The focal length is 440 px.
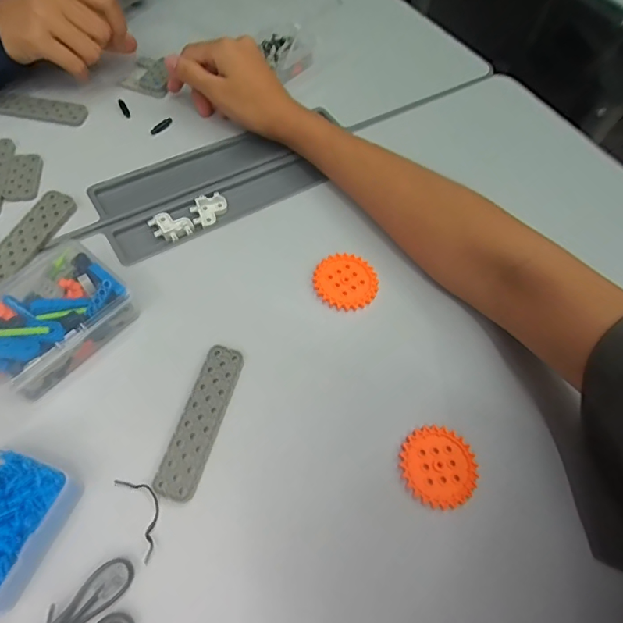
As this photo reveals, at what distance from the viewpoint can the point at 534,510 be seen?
0.271 m

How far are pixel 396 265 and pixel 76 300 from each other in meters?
0.239

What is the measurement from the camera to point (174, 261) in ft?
1.132

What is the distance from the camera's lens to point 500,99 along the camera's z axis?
53.8 cm

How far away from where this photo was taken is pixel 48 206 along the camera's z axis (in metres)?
0.346

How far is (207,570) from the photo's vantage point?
0.243 metres

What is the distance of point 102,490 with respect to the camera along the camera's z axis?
0.258 metres

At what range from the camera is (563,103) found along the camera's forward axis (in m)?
0.928

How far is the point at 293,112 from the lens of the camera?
38.3 cm

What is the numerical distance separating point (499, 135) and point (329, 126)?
0.335 metres

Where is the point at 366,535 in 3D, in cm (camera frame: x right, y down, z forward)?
(3.3, 13.6, 26.4)

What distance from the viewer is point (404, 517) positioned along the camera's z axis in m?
0.270

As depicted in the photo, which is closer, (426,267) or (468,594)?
(468,594)

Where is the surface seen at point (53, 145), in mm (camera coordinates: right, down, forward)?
(-229, -147, 388)

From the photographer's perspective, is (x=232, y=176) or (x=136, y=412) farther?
(x=232, y=176)

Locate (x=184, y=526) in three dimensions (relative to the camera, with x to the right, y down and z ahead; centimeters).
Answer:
(-7.3, 12.4, 25.3)

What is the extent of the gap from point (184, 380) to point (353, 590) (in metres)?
0.163

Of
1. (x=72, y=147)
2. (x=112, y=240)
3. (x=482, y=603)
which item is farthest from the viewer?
(x=72, y=147)

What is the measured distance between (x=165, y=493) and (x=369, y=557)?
0.127 meters

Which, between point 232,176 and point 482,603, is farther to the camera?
point 232,176

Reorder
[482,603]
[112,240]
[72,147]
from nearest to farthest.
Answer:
[482,603], [112,240], [72,147]

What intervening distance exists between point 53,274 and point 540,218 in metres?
0.641

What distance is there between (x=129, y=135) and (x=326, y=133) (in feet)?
0.606
